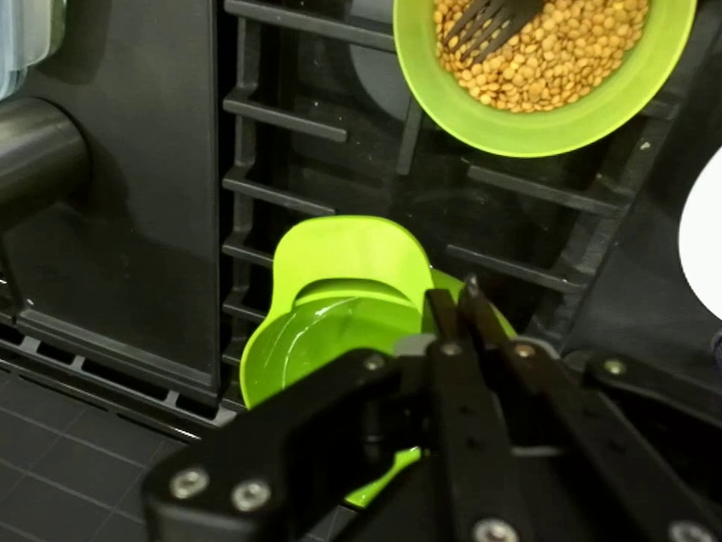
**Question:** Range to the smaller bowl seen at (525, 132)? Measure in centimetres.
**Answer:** Approximately 27.0 centimetres

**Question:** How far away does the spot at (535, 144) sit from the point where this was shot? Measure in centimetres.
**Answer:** Approximately 26.1 centimetres

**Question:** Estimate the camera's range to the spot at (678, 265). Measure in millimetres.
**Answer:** Approximately 426 millimetres

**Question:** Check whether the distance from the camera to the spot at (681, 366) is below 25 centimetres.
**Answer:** No

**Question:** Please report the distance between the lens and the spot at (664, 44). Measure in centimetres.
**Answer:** Approximately 22.8 centimetres

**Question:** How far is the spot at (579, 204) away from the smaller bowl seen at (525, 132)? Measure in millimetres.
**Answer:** Approximately 67 millimetres

